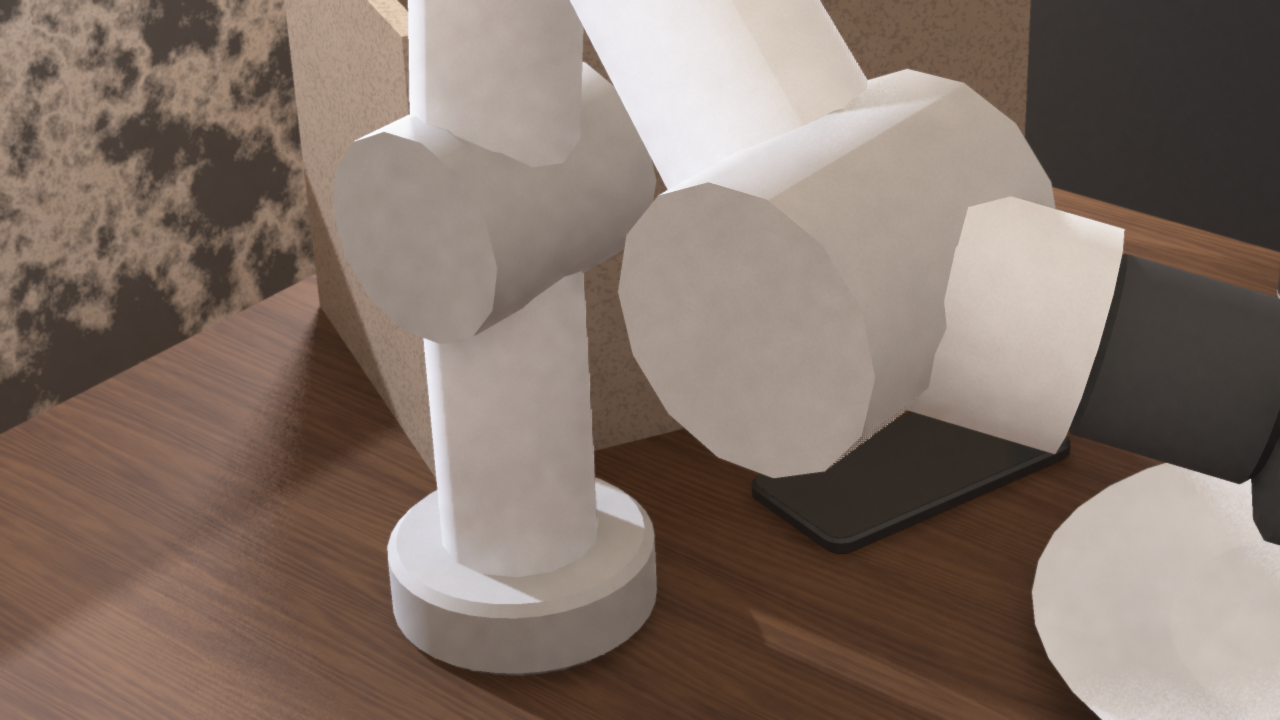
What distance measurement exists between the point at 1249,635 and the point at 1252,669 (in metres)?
0.023

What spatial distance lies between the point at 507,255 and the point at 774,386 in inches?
10.21

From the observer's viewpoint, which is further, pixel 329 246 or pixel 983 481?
pixel 329 246

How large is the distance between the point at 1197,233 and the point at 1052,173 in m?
0.441

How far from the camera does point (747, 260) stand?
629 millimetres

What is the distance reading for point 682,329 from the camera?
655 millimetres

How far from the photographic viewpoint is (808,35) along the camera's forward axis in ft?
2.238

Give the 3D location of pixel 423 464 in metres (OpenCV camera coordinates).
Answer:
(-0.100, 0.048, 1.127)

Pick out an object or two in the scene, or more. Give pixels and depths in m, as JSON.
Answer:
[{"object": "phone", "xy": [898, 481], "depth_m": 1.083}]

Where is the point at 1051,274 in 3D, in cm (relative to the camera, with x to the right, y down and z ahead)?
(10.8, -2.2, 63.8)

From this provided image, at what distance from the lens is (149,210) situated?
141.2cm

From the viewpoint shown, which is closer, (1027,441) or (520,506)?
(1027,441)

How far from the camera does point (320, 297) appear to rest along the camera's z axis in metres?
1.264

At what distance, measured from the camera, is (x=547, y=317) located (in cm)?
93.0

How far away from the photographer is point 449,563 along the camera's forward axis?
0.991 meters

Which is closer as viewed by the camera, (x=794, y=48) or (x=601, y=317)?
(x=794, y=48)

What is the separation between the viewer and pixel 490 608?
96.5 cm
